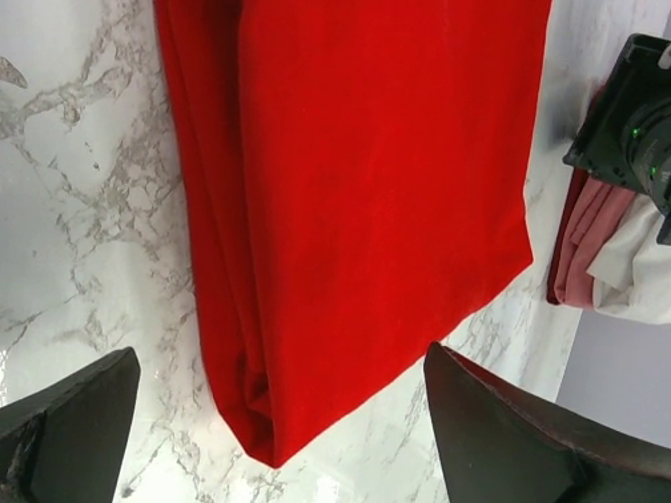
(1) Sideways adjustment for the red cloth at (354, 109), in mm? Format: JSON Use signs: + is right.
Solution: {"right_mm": 25}
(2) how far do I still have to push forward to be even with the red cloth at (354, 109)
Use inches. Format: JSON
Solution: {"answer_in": 3.0}
